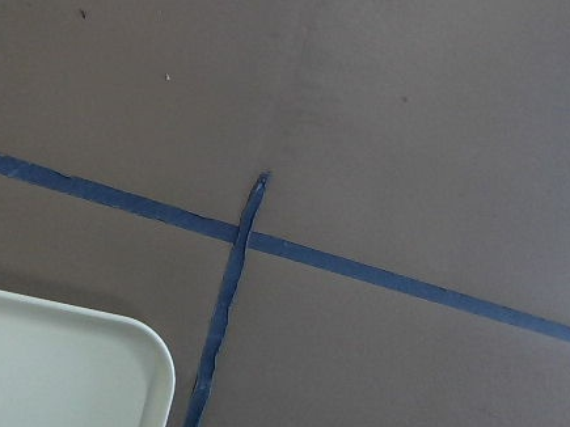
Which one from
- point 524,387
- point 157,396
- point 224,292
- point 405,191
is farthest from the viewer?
point 524,387

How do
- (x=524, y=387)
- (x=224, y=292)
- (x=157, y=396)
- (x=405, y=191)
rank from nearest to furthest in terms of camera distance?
(x=157, y=396), (x=224, y=292), (x=405, y=191), (x=524, y=387)

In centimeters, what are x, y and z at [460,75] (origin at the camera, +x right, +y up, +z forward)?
(11.2, 8.9, 39.8)

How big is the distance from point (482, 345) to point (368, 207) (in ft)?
0.395

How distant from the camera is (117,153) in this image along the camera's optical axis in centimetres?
31.3

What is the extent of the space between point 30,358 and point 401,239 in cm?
22.1

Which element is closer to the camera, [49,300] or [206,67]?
[49,300]

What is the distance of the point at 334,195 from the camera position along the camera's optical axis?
363 mm

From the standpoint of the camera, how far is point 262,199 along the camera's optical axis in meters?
0.345

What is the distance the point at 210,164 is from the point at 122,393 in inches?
5.08

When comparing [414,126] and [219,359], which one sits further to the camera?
[414,126]

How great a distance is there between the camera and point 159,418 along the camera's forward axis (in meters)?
0.316

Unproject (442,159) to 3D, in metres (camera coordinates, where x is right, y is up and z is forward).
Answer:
(0.099, 0.035, 0.392)

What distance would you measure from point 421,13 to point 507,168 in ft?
0.381

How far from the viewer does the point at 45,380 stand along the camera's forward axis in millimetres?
297

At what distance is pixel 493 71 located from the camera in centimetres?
40.8

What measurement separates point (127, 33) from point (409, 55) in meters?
0.174

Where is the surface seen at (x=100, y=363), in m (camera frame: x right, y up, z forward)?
(-0.094, -0.077, 0.307)

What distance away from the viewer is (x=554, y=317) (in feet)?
1.402

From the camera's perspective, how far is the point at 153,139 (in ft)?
1.053

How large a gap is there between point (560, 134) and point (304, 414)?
0.256m

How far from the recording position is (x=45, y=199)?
299 mm
